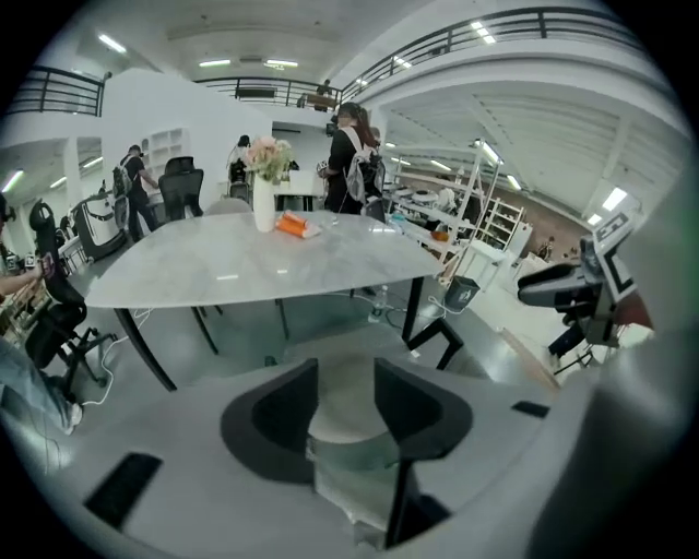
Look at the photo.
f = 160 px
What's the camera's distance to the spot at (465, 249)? I'd say 203.1 cm.
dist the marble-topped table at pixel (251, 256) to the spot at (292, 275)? About 14.3 cm apart.
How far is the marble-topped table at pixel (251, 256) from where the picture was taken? That's 38.7 cm.
